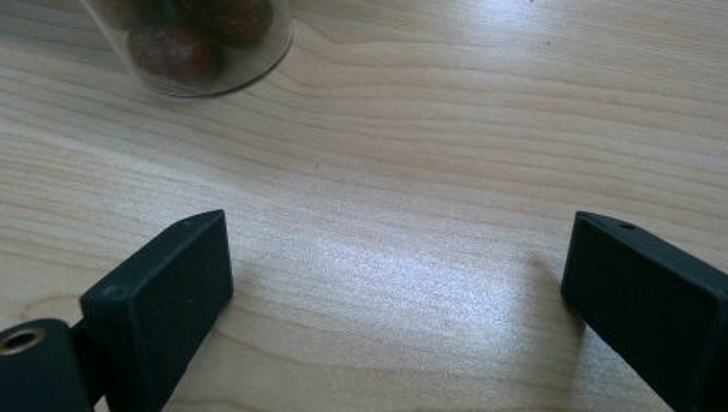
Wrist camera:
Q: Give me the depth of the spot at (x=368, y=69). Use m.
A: Around 0.102 m.
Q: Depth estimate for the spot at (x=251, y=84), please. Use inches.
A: Looks like 3.9 in.
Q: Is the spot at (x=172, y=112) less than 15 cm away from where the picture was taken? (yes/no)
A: Yes
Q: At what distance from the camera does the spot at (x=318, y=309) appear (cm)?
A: It's about 7.0 cm away.
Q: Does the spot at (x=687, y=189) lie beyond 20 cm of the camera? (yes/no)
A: No
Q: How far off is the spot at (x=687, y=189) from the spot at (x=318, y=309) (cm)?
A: Approximately 8.4 cm.
